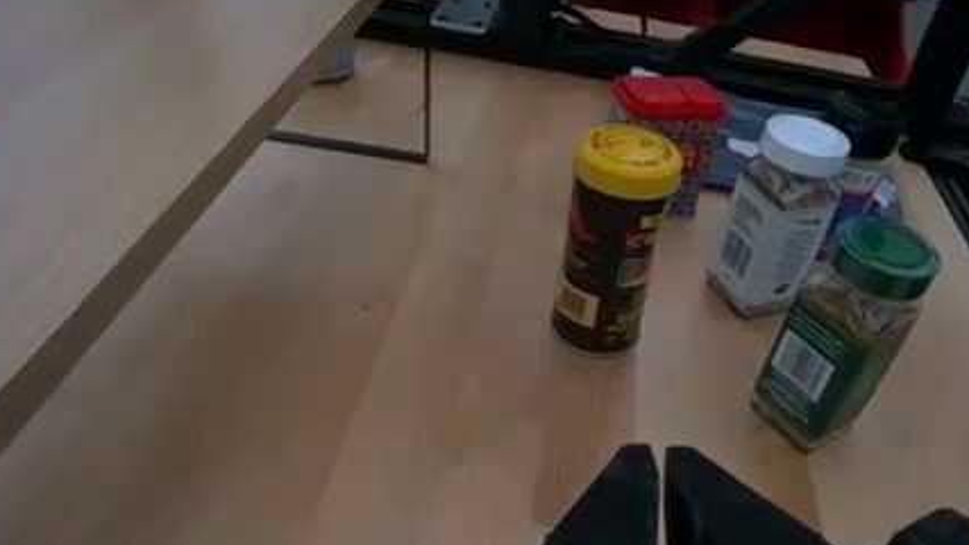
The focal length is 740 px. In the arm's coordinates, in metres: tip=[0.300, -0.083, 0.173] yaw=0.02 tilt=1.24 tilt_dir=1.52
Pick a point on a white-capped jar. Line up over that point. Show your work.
White-capped jar: pixel (784, 198)
Going straight down, the gripper lands: below the picture
Gap right in the picture ≈ 0.104 m
Gap up in the picture ≈ 0.275 m
Picture right, in the arm's axes = (cos(yaw), sin(yaw)) = (cos(0.02), sin(0.02)) = (1.000, 0.020)
Picture up, in the arm's axes = (-sin(yaw), cos(yaw)) = (-0.020, 1.000)
Move = gap right × picture right + gap up × picture up = 0.104 × (1.000, 0.020) + 0.275 × (-0.020, 1.000) = (0.098, 0.277) m
Target = tip + move = (0.300, -0.083) + (0.098, 0.277) = (0.398, 0.194) m
Length of the move = √(0.098² + 0.277²) = 0.294 m
Lined up before moving (within 0.02 m)? 0.294 ≥ 0.02, so no
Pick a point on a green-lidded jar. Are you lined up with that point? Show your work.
Green-lidded jar: pixel (854, 312)
Going straight down, the gripper lands: below the picture
Gap right in the picture ≈ 0.116 m
Gap up in the picture ≈ 0.179 m
Picture right, in the arm's axes = (cos(yaw), sin(yaw)) = (cos(0.02), sin(0.02)) = (1.000, 0.020)
Picture up, in the arm's axes = (-sin(yaw), cos(yaw)) = (-0.020, 1.000)
Move = gap right × picture right + gap up × picture up = 0.116 × (1.000, 0.020) + 0.179 × (-0.020, 1.000) = (0.112, 0.181) m
Target = tip + move = (0.300, -0.083) + (0.112, 0.181) = (0.412, 0.098) m
Length of the move = √(0.112² + 0.181²) = 0.213 m
Lined up (within 0.02 m)? 0.213 ≥ 0.02, so no
